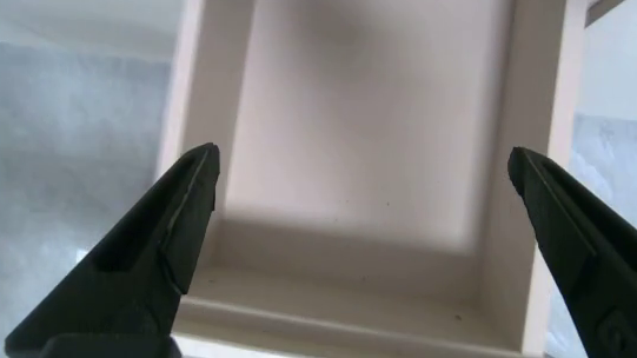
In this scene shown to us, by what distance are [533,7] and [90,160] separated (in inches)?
37.46

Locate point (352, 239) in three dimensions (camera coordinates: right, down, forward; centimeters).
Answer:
(4.4, 7.7, 49.5)

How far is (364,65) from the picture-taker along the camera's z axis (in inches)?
18.93

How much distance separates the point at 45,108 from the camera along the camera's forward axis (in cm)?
95.0

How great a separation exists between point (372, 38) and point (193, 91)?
0.755 feet

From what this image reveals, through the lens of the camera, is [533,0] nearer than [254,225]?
Yes

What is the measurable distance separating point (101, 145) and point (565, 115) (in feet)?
3.110

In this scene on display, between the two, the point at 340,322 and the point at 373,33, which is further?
the point at 373,33

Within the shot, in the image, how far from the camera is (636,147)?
0.783 metres

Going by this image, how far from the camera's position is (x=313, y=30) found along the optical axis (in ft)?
1.580

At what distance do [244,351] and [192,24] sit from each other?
0.957 feet

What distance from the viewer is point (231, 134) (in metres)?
0.488

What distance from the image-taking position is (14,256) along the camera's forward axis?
3.178 ft

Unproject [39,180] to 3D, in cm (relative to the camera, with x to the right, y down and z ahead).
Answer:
(-66.7, 0.4, 95.4)

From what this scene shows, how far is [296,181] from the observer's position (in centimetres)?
50.4

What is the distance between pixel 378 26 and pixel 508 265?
31.4 centimetres

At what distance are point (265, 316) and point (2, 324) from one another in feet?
3.198

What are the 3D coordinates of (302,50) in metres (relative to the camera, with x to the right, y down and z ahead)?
(-0.021, -0.164, 0.487)

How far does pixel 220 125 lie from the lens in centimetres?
45.2

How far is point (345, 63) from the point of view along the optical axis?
0.484 m

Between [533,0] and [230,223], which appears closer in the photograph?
[533,0]
